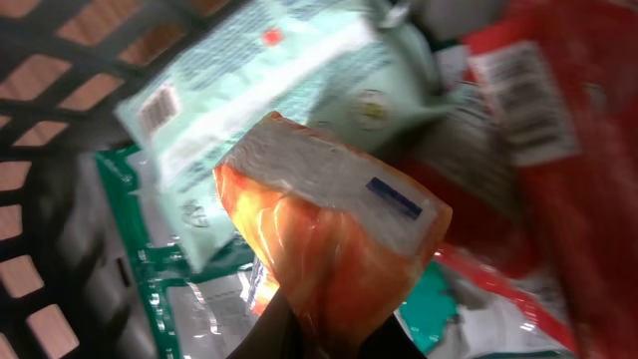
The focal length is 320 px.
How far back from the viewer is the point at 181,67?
0.405ft

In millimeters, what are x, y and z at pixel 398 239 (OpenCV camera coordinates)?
(15, 12, 62)

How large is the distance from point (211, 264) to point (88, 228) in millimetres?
81

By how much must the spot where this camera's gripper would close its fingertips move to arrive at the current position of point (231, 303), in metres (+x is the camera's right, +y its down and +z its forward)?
(-0.041, 0.024, 0.056)

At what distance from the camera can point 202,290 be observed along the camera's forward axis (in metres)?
0.153

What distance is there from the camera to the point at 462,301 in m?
0.128

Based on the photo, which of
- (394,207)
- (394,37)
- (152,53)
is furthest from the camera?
(152,53)

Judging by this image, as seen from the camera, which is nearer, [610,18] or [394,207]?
[394,207]

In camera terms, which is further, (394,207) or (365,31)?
(365,31)

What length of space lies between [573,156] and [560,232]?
2.1 cm

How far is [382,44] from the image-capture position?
10.3cm

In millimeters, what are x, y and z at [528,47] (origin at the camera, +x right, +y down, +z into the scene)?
(57, -36, 88)

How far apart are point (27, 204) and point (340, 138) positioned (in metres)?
0.167

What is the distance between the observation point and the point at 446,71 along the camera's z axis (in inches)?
4.74

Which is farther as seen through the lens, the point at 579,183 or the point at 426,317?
the point at 426,317

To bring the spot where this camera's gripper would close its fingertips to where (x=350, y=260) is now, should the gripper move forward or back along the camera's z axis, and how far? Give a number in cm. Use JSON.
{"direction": "back", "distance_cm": 3.1}

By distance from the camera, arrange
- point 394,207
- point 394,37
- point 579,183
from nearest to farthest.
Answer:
point 394,207, point 579,183, point 394,37

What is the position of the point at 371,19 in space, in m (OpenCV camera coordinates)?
(0.016, -0.052, 0.105)

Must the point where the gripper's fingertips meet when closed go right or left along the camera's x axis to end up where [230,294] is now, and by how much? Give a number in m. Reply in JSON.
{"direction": "left", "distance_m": 0.042}

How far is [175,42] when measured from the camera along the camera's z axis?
0.424 feet

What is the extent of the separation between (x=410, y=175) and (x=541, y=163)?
0.039 metres

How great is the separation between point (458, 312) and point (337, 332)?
0.276 ft

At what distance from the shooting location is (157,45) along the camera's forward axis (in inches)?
5.02

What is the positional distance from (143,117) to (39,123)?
0.156 feet

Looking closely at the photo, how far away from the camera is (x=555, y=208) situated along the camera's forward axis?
0.285 ft

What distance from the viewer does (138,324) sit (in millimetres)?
175

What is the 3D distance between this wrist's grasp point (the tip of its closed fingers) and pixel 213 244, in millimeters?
54
